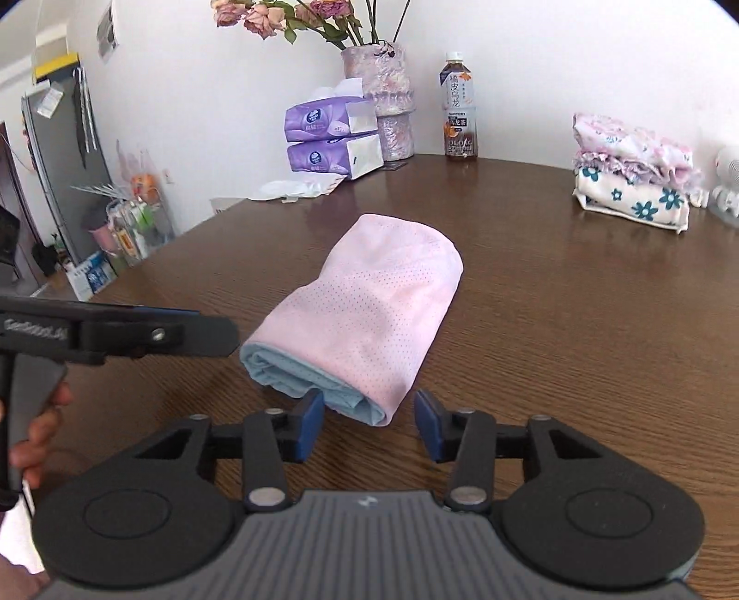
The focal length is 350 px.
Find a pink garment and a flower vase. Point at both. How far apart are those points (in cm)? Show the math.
Pink garment: at (365, 323), depth ~ 17.2 cm
Flower vase: at (378, 63), depth ~ 50.3 cm
Gap in the image plane ~ 45.3 cm
Depth gap = 50.3 - 17.2 = 33.1 cm
Distance = sqrt(gap in the image plane**2 + depth gap**2) = sqrt(45.3**2 + 33.1**2) = 56.1 cm
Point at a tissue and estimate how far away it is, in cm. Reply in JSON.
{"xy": [352, 157], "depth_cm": 51.5}
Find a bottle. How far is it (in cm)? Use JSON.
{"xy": [460, 123], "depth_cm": 53.8}
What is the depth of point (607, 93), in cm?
39.5
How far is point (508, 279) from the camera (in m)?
0.265
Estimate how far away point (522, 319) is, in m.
0.225
